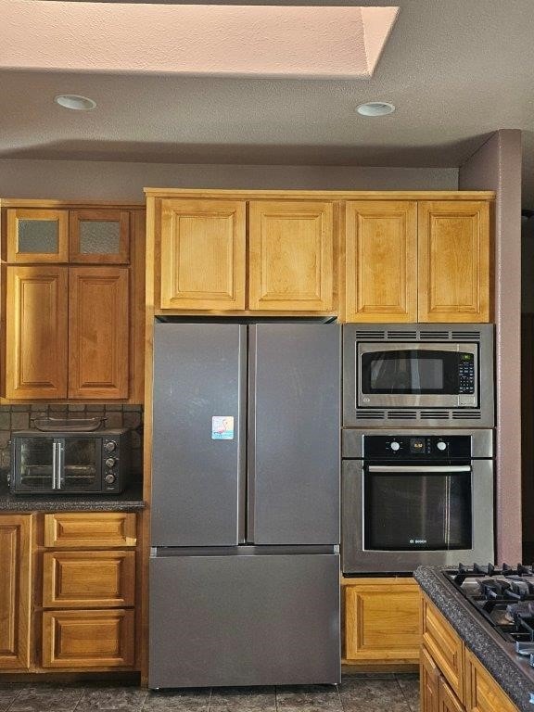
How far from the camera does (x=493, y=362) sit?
3.13 metres

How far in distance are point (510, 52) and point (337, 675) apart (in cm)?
271

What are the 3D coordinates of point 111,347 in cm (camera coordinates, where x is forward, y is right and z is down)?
(339, -81, -5)

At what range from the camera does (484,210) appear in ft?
10.4

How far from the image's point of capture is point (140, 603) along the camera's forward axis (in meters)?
3.11

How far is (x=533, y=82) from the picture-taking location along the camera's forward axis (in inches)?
102

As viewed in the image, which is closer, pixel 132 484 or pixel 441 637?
pixel 441 637

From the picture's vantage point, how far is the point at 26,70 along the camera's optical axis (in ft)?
8.23

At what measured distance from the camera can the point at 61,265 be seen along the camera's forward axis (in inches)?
134

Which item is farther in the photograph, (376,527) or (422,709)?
(376,527)

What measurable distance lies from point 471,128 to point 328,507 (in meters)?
1.93

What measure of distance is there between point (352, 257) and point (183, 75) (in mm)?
1153

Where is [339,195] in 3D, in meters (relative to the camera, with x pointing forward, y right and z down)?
(3.16, 0.35, -0.78)

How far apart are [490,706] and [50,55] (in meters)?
2.57

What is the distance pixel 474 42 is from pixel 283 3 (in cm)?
71

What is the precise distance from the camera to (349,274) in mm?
3160

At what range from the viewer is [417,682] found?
3.11 m

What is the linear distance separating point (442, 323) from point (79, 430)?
1.88 metres

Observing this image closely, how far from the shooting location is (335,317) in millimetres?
3180

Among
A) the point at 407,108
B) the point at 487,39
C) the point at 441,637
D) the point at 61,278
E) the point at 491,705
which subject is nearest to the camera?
the point at 491,705

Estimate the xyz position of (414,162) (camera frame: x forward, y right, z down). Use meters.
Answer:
(3.66, 0.84, -1.09)

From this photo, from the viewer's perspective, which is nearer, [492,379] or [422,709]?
[422,709]

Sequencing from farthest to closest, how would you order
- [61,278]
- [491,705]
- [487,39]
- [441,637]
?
[61,278] → [487,39] → [441,637] → [491,705]
